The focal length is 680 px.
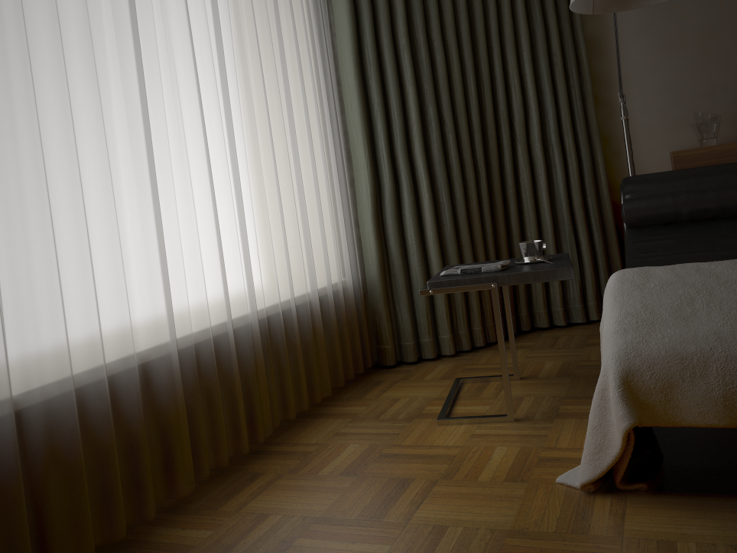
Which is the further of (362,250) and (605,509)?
(362,250)

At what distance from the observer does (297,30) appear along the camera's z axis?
9.86 feet

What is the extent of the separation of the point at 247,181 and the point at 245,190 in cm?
4

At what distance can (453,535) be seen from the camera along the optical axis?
1696mm

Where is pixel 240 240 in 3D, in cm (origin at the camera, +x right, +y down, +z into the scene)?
(-46, -13, 244)

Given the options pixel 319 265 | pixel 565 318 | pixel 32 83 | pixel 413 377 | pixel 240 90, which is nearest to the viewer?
pixel 32 83

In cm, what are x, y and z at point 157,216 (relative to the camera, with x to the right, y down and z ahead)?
(-64, -18, 203)

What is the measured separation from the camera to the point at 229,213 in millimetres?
2379

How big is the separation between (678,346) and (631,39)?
279 centimetres

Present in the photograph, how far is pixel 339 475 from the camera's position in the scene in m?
2.17

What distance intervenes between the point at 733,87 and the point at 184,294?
10.7 feet

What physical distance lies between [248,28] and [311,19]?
0.57 m

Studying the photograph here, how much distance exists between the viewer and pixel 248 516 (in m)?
1.97

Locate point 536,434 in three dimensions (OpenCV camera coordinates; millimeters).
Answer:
(552, 517, 2276)

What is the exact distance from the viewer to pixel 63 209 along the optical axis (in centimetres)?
176

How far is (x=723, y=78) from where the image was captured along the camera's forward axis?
12.2 ft

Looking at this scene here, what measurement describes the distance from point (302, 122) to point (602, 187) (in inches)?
73.7

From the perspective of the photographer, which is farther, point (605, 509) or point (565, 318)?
point (565, 318)

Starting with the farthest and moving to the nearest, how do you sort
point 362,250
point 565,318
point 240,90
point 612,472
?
point 565,318, point 362,250, point 240,90, point 612,472

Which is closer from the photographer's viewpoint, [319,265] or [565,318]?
[319,265]

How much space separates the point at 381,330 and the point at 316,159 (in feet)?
3.05

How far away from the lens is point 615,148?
13.1 feet

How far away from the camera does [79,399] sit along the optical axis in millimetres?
1791
